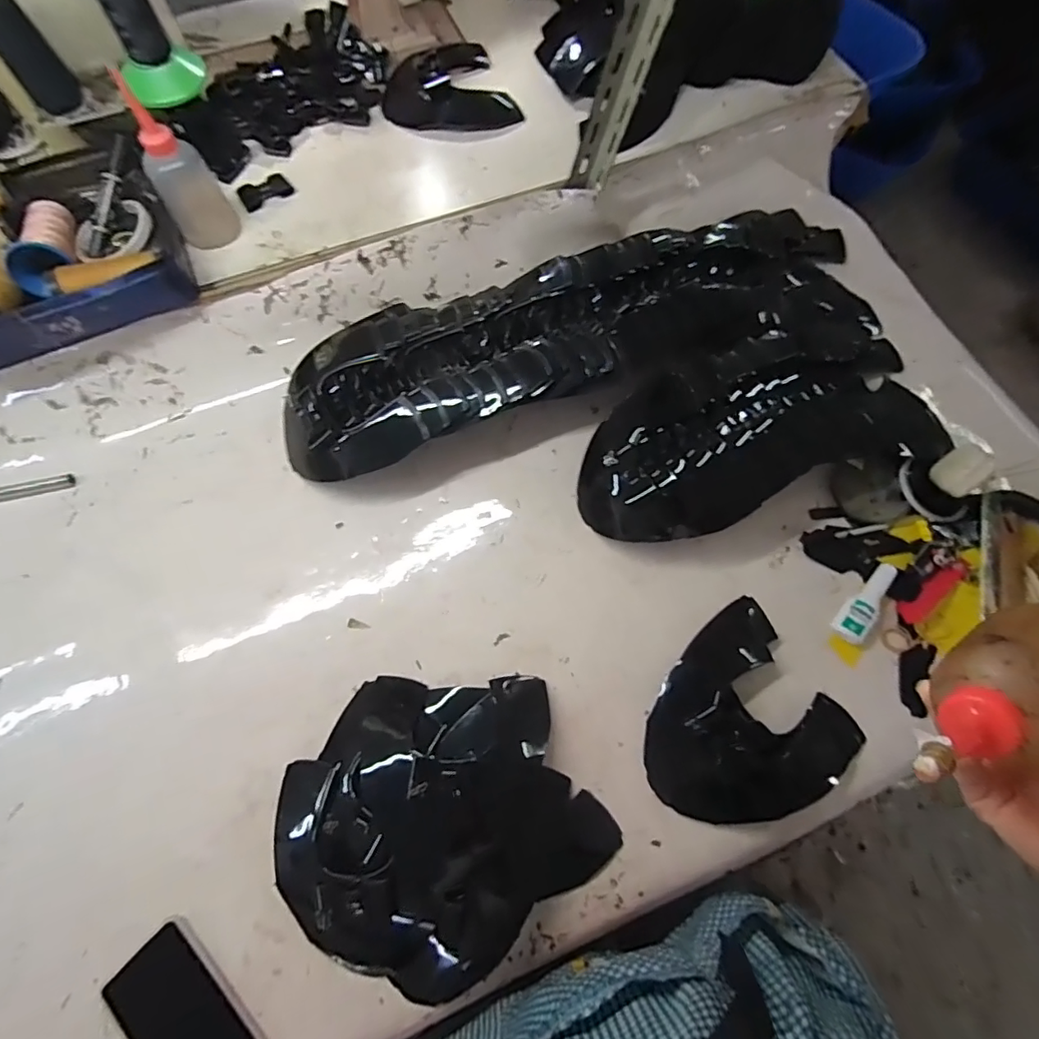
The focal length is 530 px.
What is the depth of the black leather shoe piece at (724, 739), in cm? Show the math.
Opposite edges: (690, 640), (821, 799)
Real size ≈ 19.6 cm
Size in pixels = √((821 − 690)² + (799 − 640)²) = 206 px
Depth = focal length × real size / size in pixels = 530 × 19.6 / 206 = 50.4 cm
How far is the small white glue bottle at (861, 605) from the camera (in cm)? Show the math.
Opposite edges: (893, 565), (843, 640)
Real size ≈ 9.4 cm
Size in pixels = √((893 − 843)² + (640 − 565)²) = 90 px
Depth = focal length × real size / size in pixels = 530 × 9.4 / 90 = 55.4 cm
